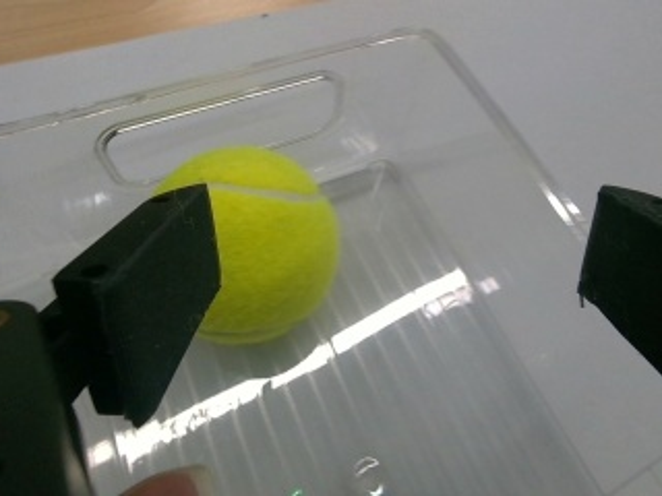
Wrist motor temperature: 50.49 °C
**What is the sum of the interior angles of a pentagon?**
The interior angles of a pentagon add up to 540 degrees.

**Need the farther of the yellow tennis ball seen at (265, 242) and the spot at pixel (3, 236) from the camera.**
the spot at pixel (3, 236)

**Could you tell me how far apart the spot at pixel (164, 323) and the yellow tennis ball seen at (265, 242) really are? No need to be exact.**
about 58 mm

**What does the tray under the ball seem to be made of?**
Clear plastic

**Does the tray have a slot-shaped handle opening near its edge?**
Yes, there is a long rounded slot near the tray's edge.

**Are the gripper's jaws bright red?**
No, they're black

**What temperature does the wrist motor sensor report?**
50.49 °C

